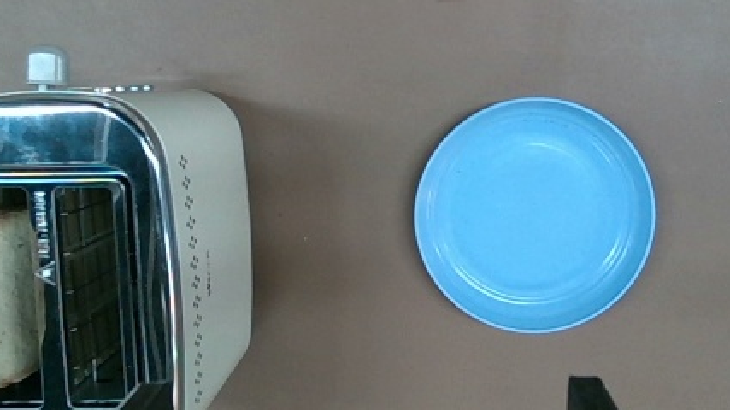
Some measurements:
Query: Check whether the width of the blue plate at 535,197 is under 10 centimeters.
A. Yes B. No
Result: B
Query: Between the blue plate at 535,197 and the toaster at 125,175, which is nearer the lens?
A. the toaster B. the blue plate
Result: A
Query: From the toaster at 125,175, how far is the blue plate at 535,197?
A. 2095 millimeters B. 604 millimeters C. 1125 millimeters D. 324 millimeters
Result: D
